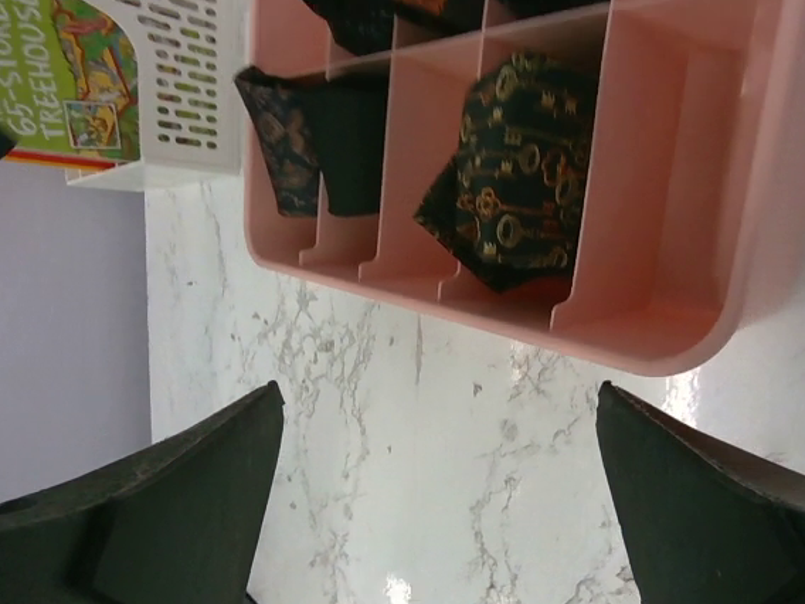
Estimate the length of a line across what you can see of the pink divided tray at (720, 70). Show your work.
Physical size ~ 12.6 cm
Edges: (551, 16), (551, 348)
Size in the image = 348 - 16 = 332 px
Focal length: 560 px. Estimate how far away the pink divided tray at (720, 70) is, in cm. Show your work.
Distance = focal length * physical size / size in the image = 560 * 12.6 / 332 = 21.3 cm
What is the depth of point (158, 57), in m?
0.487
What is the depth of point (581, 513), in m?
0.289
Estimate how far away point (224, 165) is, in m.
0.537
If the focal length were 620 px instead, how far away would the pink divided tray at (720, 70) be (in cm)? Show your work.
Distance = focal length * physical size / size in the image = 620 * 12.6 / 332 = 23.5 cm
